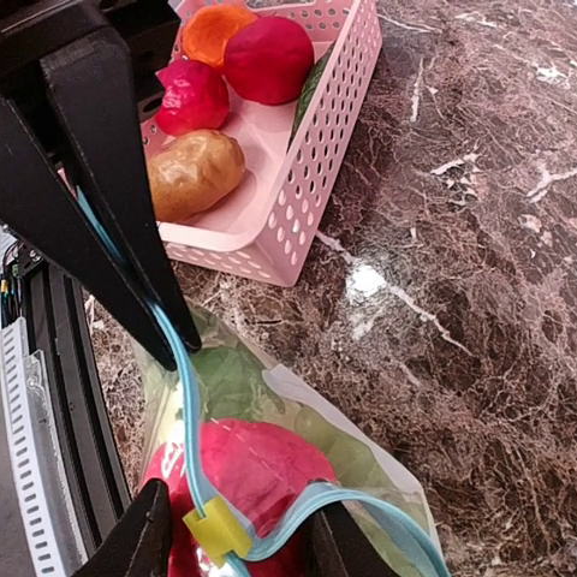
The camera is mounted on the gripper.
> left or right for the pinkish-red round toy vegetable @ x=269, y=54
Right.
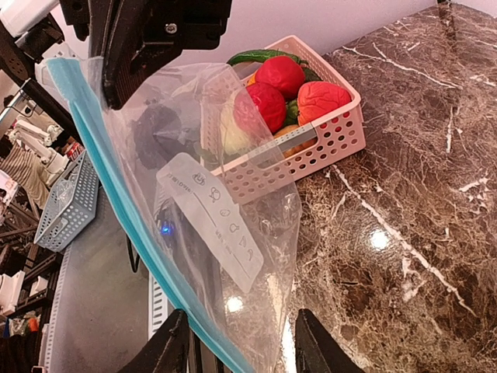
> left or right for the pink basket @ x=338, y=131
Right.
